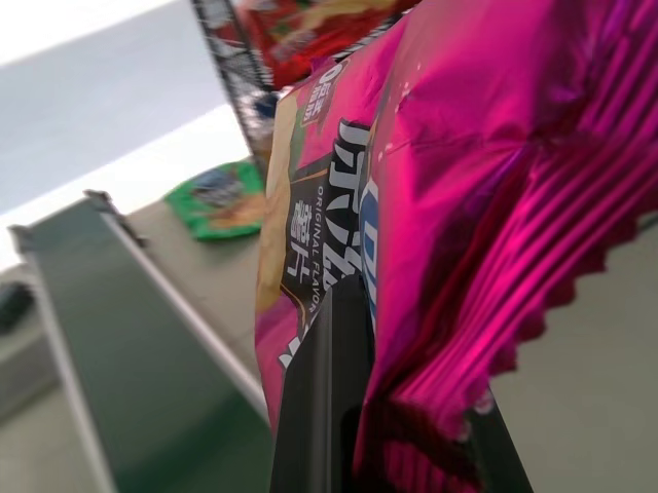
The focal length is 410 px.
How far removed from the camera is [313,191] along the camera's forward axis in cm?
11.4

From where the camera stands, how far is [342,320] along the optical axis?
0.072m

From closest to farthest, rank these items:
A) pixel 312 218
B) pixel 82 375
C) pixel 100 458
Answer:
pixel 312 218 → pixel 100 458 → pixel 82 375

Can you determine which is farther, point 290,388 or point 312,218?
point 312,218

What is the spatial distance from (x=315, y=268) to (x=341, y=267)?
0.50 inches

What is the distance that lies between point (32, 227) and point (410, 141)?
54.3 centimetres

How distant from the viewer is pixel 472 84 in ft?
0.190

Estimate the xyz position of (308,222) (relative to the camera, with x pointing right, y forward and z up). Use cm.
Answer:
(-0.5, 11.5, 0.8)

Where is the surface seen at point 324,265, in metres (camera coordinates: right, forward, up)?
(0.000, 0.108, -0.004)

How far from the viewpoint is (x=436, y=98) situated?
0.060m

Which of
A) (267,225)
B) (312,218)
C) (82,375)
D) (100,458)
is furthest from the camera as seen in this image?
(82,375)

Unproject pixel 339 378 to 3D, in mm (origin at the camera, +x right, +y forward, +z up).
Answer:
(2, 64, -21)

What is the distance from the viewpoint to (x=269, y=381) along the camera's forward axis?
0.125 metres

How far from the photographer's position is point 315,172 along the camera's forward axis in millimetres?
113

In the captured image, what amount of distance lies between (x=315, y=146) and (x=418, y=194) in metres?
0.061

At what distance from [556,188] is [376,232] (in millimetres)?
27

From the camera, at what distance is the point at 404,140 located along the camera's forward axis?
62 mm

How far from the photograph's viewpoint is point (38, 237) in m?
0.446

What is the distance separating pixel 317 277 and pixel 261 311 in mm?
37

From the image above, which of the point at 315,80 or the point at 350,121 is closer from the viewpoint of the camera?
the point at 350,121

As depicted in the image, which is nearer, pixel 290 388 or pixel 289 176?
pixel 290 388

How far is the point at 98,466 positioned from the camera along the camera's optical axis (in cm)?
21.3

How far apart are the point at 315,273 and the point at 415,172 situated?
2.23 inches
